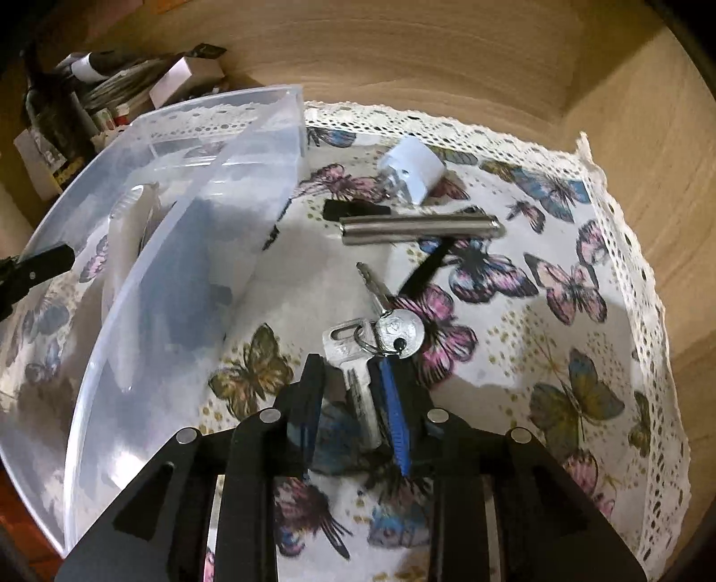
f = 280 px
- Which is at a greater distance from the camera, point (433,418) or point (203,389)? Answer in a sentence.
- That would be point (203,389).
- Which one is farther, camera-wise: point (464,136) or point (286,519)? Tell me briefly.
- Point (464,136), by depth.
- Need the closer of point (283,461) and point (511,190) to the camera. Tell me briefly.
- Point (283,461), it seems.
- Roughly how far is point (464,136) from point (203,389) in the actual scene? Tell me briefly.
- Roughly 28.2 centimeters.
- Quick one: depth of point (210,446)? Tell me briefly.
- Around 6.7 centimeters.
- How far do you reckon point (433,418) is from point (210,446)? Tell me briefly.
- Just about 6.8 centimeters.
